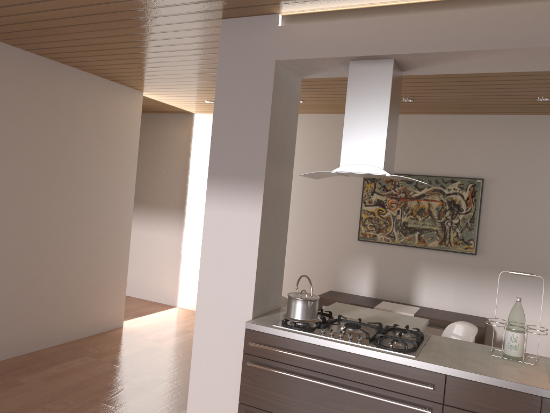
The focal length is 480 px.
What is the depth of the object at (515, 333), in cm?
248.1
